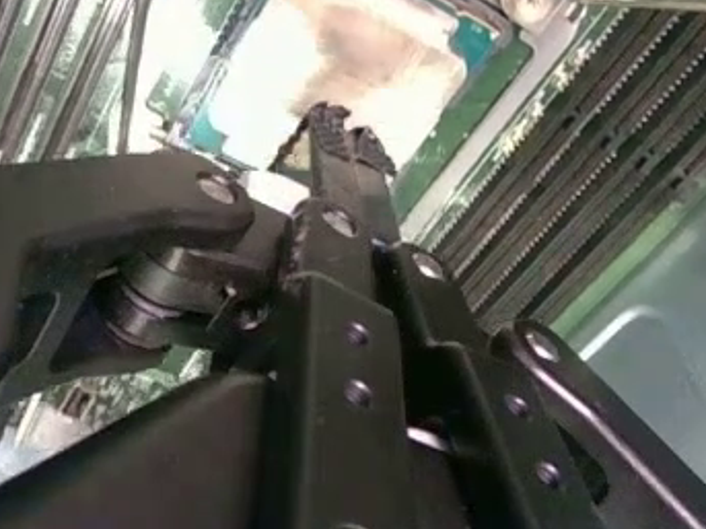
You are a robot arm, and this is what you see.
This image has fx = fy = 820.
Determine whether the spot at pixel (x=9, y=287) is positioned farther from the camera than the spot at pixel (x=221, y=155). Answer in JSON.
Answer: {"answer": false}
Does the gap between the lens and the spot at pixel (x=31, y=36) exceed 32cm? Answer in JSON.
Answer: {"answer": false}
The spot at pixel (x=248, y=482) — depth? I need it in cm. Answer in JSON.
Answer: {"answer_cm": 7.3}
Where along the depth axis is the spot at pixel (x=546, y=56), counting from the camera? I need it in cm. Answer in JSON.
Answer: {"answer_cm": 17.0}
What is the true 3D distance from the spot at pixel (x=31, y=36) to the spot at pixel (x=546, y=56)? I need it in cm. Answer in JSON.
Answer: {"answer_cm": 10.6}
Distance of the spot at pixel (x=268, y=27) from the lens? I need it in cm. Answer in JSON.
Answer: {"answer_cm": 15.7}
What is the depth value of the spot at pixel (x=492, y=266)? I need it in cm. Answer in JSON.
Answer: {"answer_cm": 20.2}
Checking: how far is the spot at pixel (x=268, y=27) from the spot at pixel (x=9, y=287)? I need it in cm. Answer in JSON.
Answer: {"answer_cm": 9.7}
